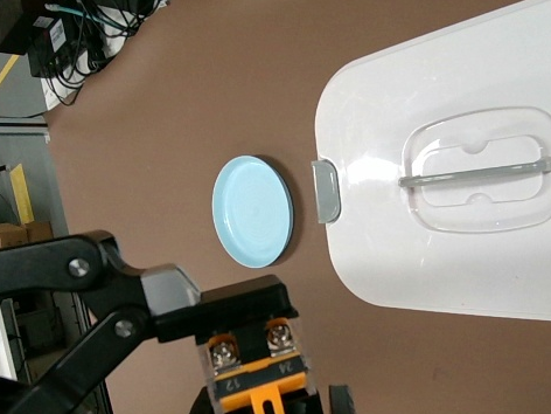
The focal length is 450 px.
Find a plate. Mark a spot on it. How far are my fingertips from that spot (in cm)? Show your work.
Where the fingertips would meet: at (275, 408), depth ≈ 16.4 cm
Plate: at (251, 201), depth ≈ 74.2 cm
Ahead = object depth - fingertip depth = 74.2 - 16.4 = 57.8 cm
Right of the fingertips ≈ -7.7 cm
Down from the fingertips ≈ -12.9 cm
Total distance = √(ahead² + right² + down²) = √(57.8² + (-7.7)² + (-12.9)²) = 59.7 cm
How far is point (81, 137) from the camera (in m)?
1.10
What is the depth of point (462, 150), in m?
0.37
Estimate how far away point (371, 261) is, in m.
0.44
